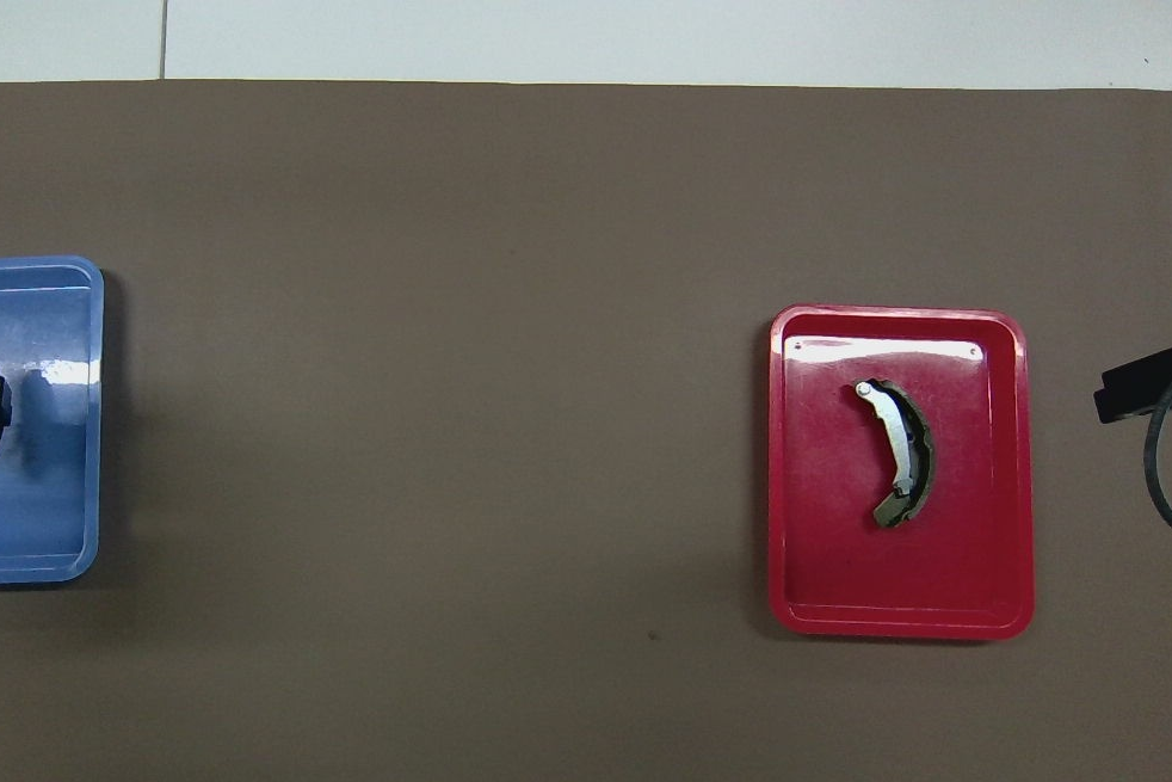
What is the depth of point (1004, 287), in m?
0.877
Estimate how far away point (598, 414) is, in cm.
85.7
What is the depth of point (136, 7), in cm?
91.2
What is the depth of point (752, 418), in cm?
85.5
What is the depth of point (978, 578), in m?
0.838
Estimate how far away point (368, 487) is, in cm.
85.2
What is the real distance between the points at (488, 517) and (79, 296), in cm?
49.1
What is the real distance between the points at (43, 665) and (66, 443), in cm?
22.4
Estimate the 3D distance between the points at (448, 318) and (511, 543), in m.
0.248
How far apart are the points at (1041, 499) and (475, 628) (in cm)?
59.5
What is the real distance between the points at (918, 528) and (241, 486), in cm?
70.1
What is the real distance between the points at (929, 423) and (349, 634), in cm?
63.4
